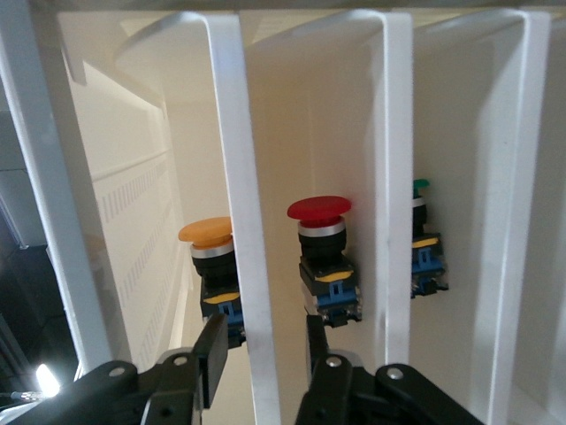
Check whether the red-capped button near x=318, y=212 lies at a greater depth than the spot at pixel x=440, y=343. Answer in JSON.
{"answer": false}
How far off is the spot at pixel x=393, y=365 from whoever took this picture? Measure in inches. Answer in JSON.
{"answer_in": 4.4}
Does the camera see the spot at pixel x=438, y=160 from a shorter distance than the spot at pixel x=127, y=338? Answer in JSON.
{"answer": false}
